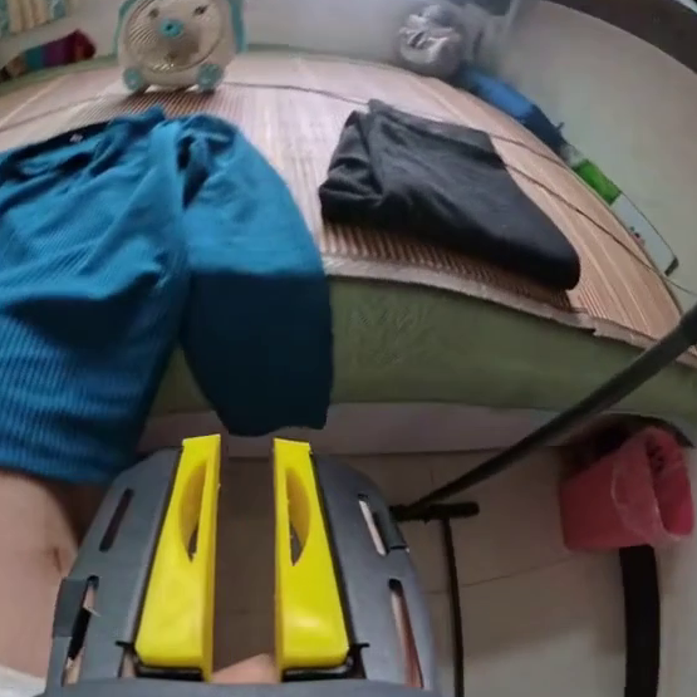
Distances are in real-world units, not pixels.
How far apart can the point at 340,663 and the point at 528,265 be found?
16.91 inches

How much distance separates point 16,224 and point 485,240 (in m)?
0.510

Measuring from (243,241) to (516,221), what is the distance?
0.316 metres

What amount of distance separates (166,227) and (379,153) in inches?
10.21

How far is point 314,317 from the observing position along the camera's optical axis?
0.311 meters

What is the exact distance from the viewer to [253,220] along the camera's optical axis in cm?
33.3

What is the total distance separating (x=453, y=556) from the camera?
632mm

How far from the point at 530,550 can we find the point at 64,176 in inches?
43.02

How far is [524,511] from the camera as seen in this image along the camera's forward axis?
2.459ft

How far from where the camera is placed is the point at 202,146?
1.244 feet

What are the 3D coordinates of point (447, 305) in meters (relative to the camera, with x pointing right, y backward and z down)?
(0.094, -0.342, -0.042)

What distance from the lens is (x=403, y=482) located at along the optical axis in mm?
693

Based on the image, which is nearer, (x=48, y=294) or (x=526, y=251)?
(x=48, y=294)

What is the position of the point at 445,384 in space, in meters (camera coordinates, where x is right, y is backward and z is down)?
(0.101, -0.371, 0.034)

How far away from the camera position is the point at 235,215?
0.332 metres

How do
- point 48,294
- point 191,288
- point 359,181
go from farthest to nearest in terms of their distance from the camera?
point 359,181, point 191,288, point 48,294

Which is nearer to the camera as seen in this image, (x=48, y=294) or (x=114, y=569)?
(x=114, y=569)

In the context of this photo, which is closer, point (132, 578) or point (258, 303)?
point (132, 578)

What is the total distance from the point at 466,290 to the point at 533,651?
0.780m

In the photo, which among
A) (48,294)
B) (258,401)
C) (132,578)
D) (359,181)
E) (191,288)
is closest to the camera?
(132,578)

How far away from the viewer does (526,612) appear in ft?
1.987

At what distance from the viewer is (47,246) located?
0.267 metres

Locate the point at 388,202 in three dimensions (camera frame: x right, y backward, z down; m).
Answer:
(0.042, -0.335, -0.137)
